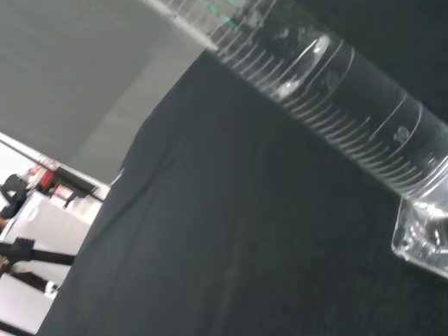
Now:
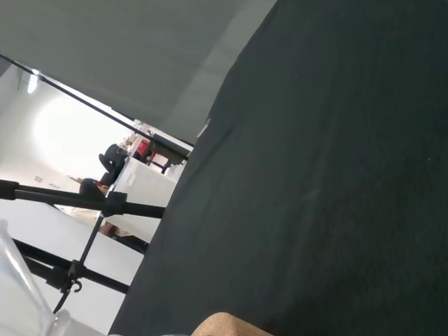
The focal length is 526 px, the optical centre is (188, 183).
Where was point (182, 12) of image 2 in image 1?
[97, 54]
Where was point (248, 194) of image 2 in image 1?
[165, 260]
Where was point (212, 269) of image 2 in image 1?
[128, 333]
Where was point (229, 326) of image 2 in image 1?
out of view
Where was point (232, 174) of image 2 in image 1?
[148, 235]
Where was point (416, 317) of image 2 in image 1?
out of view
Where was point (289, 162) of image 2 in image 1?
[205, 236]
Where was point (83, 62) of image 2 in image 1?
out of view
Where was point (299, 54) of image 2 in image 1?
[214, 127]
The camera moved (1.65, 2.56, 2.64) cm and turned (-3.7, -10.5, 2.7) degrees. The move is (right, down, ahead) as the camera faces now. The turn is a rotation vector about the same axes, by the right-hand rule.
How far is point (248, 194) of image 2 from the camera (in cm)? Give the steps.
In image 1: (165, 260)
Lens distortion: small
Corrected for the turn = (165, 260) rotated by (3.7, 10.5, -2.7) degrees = (265, 225)
Shift in y = 225 − 194 = 31 px
Pixels from centre = 225 − 183 = 42 px
Depth = (focal length × move down − pixels from centre × move ahead) ÷ shift = (526 × 2.56 − 42 × 2.64) ÷ 31 = (1346.56 − 110.88) ÷ 31 = 1235.68 ÷ 31 = 39.9 cm
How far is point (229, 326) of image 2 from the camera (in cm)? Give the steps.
In image 1: out of view, so can't triangulate
Depth by eye ≈ 21.1 cm
